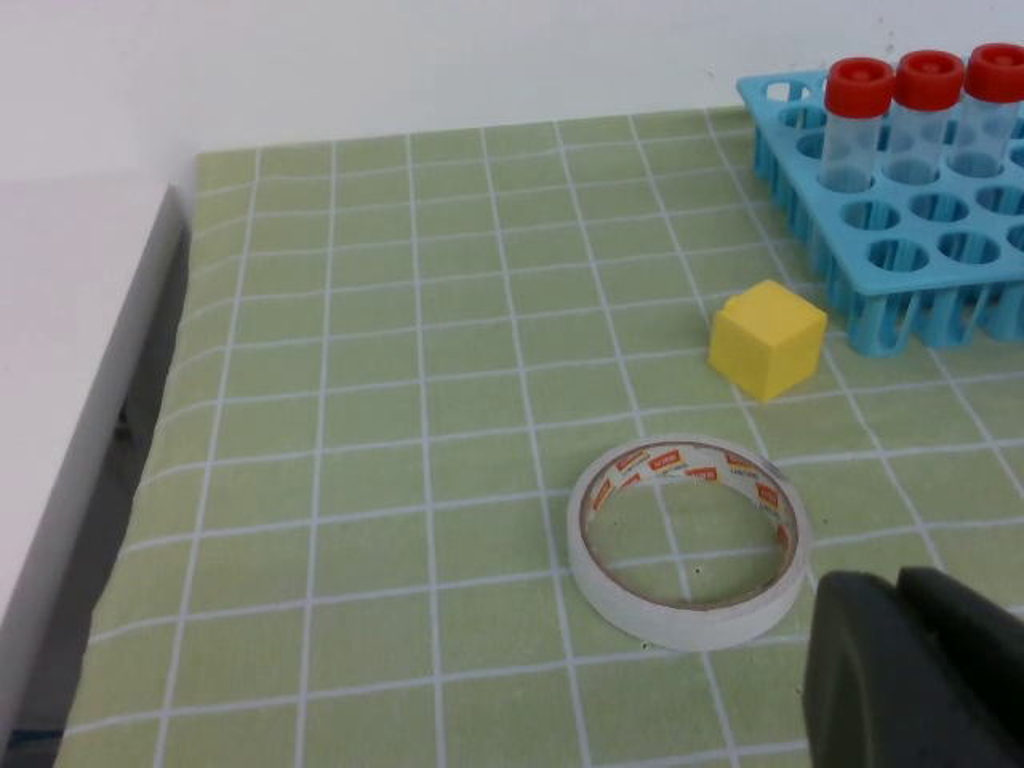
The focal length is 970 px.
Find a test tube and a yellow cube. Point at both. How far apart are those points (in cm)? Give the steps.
Test tube: at (858, 88), depth: about 45.8 cm
Yellow cube: at (770, 332), depth: about 44.8 cm
Gap across the image: about 12.2 cm
Depth gap = 45.8 - 44.8 = 1.0 cm
Total distance = sqrt(gap across the image^2 + depth gap^2) = sqrt(12.2^2 + 1.0^2) = 12.2 cm
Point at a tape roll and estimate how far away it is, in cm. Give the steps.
Location: (727, 623)
Edges: (566, 514), (803, 569)
Size in pixels = sqrt((803 - 566)^2 + (569 - 514)^2) = 243 px
Actual size: about 9.4 cm
Distance from the camera = focal length * actual size / size in pixels = 970 * 9.4 / 243 = 37.5 cm
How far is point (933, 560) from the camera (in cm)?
39.3
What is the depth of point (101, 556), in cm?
50.7
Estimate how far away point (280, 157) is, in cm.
67.5
